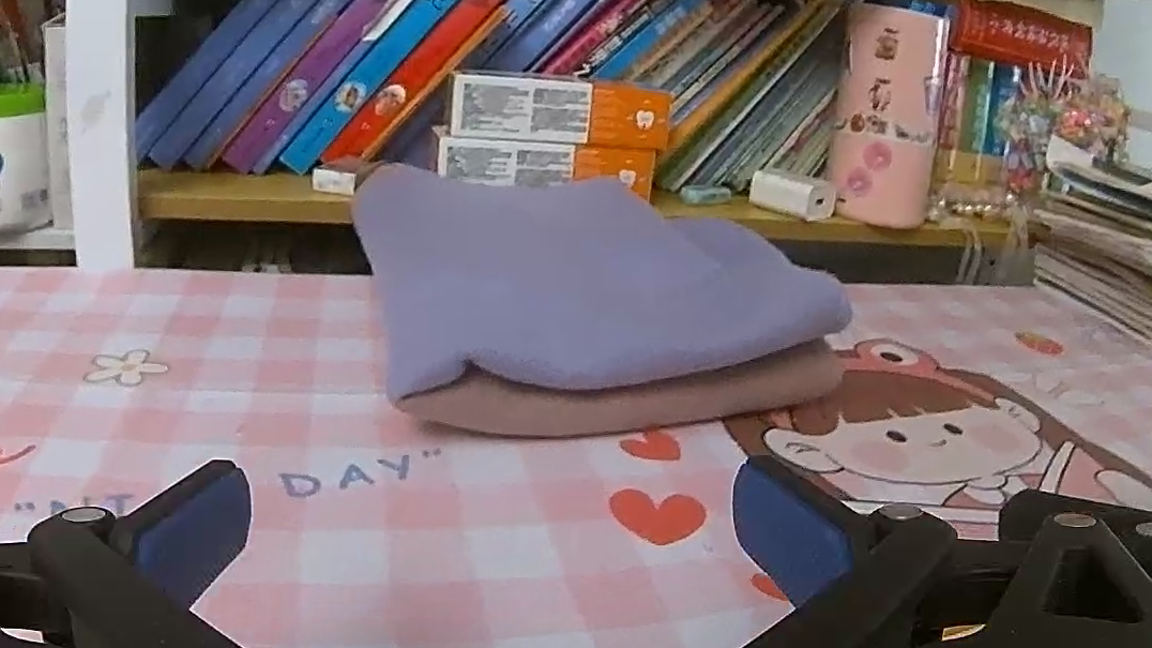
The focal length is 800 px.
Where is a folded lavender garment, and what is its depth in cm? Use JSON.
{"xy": [579, 296], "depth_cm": 32.0}
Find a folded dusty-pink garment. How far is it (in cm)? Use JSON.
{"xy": [602, 408], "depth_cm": 30.5}
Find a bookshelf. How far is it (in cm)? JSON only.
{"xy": [253, 197], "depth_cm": 47.8}
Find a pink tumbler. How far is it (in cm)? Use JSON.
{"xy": [885, 111], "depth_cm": 51.9}
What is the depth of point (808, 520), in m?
0.11
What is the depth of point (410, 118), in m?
0.53
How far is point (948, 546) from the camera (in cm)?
8.1
